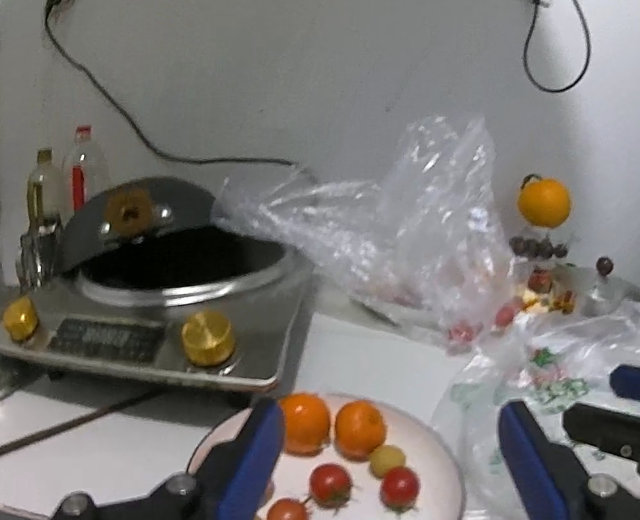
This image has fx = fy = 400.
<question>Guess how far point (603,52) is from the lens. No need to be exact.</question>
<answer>61 cm</answer>
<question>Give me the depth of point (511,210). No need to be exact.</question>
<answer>72 cm</answer>
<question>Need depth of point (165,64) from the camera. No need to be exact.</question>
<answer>66 cm</answer>
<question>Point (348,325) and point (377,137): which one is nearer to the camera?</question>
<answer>point (348,325)</answer>
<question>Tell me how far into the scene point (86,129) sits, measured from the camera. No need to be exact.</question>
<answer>62 cm</answer>
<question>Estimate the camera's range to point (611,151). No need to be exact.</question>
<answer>68 cm</answer>
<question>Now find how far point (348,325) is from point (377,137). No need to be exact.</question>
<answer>37 cm</answer>
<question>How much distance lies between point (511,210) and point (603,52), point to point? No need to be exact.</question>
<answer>45 cm</answer>
